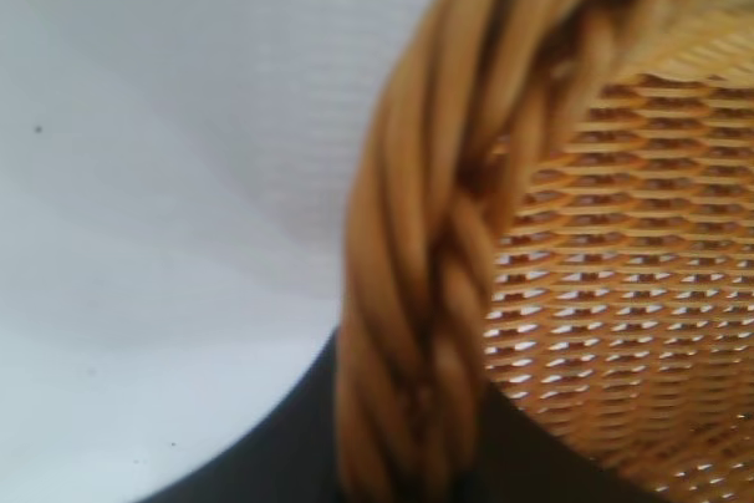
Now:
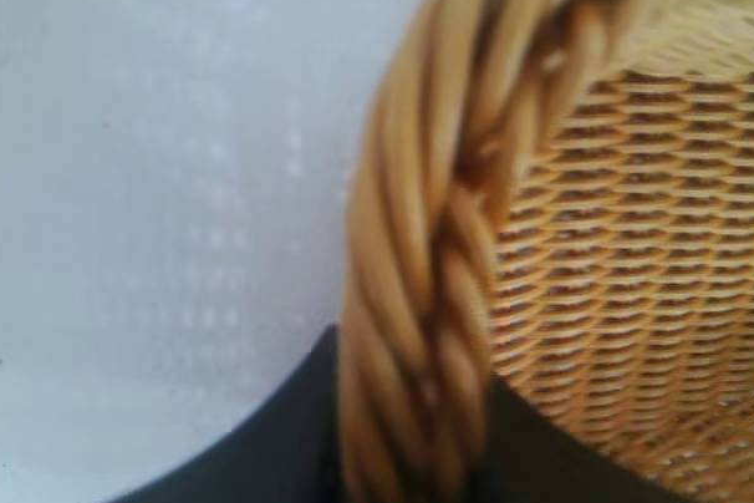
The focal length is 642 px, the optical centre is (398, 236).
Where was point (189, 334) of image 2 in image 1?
[184, 185]
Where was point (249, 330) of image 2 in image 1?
[232, 202]
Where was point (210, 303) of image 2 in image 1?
[210, 165]
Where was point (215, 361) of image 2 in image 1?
[196, 218]
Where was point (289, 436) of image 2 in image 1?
on the gripper
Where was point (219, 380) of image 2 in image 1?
[193, 236]
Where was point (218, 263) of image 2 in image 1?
[227, 134]
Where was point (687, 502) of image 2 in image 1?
on the gripper
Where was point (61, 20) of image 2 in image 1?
out of view
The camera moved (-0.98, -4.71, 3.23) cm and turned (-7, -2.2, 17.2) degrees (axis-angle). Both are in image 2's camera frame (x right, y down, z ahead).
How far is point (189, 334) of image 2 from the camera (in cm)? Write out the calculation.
In image 1: (184, 185)
Lens distortion: small
With the camera's turn undone = (184, 185) rotated by (7, 2.2, -17.2) degrees = (191, 170)
Shift in y = 170 − 334 = -164 px
Pixels from centre = 170 − 236 = -66 px
Depth = (focal length × move down − pixels from centre × move ahead) ÷ shift = (642 × (-4.71) − (-66) × 3.23) ÷ (-164) = (-3023.82 − (-213.18)) ÷ (-164) = -2810.64 ÷ (-164) = 17.1 cm
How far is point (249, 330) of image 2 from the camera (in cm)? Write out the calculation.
In image 1: (232, 202)
Lens distortion: small
With the camera's turn undone = (232, 202) rotated by (7, 2.2, -17.2) degrees = (242, 172)
Shift in y = 172 − 330 = -158 px
Pixels from centre = 172 − 236 = -64 px
Depth = (focal length × move down − pixels from centre × move ahead) ÷ shift = (642 × (-4.71) − (-64) × 3.23) ÷ (-158) = (-3023.82 − (-206.72)) ÷ (-158) = -2817.1 ÷ (-158) = 17.8 cm
